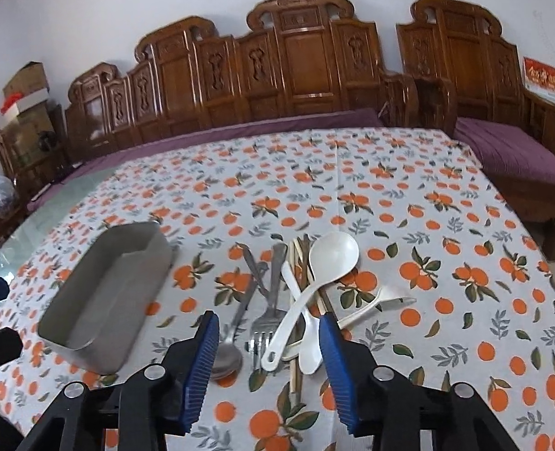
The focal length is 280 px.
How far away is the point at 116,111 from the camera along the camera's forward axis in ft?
4.833

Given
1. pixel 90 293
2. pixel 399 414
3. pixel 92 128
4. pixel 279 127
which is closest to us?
pixel 399 414

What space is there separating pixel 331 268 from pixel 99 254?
1.090 feet

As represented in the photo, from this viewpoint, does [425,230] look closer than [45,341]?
No

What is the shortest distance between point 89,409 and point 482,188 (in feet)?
1.809

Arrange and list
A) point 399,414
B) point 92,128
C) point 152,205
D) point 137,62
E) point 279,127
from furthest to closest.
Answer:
1. point 92,128
2. point 137,62
3. point 279,127
4. point 152,205
5. point 399,414

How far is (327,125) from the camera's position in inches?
42.84

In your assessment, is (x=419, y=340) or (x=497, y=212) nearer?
(x=419, y=340)

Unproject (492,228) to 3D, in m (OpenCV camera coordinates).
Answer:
(0.307, -0.004, 0.312)

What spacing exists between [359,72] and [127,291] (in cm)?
130.2

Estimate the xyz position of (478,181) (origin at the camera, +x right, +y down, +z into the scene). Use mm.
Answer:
(367, -90, 412)

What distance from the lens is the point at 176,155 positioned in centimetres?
76.4

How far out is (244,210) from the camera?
1.447 feet

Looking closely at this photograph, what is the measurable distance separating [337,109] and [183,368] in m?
1.337

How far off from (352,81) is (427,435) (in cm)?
134.0

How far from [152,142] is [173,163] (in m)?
0.970

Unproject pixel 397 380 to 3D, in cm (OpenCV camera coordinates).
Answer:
(3.6, 4.5, 6.7)

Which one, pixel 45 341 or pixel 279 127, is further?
pixel 279 127

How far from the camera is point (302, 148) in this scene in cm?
61.7

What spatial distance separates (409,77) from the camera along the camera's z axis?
2.203 feet

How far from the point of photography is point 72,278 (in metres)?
0.300

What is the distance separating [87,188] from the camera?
75.0 centimetres

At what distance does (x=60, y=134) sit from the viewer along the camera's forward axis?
1.579m
